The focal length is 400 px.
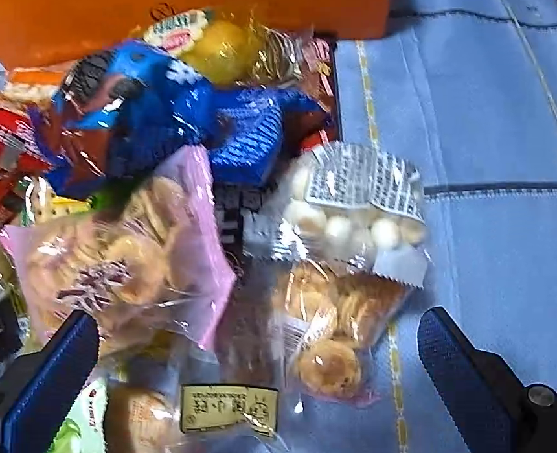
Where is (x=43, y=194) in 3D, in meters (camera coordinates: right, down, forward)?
(-0.128, -0.016, 0.191)

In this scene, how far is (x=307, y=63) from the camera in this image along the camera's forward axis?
0.255 metres

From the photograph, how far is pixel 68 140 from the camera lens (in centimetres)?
13.9

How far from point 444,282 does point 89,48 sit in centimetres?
30.3

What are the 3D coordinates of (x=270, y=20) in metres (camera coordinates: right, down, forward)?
(-0.005, -0.144, 0.255)

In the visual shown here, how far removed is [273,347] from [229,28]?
0.178 meters

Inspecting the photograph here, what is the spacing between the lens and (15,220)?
226mm

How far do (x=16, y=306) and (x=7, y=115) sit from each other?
0.112 meters

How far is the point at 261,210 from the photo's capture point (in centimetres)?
17.7

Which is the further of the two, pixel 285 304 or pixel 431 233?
pixel 431 233

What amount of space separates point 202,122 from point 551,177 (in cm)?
23.1

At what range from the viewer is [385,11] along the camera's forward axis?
0.250m

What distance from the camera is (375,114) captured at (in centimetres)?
25.5

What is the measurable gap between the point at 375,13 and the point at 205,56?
0.429 ft

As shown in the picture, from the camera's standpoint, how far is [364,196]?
153mm

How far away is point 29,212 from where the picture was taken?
7.53 inches

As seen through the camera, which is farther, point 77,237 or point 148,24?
point 148,24

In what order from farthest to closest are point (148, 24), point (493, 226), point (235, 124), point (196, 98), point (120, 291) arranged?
point (148, 24) → point (493, 226) → point (235, 124) → point (196, 98) → point (120, 291)

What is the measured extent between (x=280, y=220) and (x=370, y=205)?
0.121 ft

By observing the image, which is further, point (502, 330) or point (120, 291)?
point (502, 330)

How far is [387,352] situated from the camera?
0.670ft

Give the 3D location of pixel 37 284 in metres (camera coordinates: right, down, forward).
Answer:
(-0.100, 0.026, 0.144)

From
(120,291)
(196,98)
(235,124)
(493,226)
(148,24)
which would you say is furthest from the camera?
(148,24)
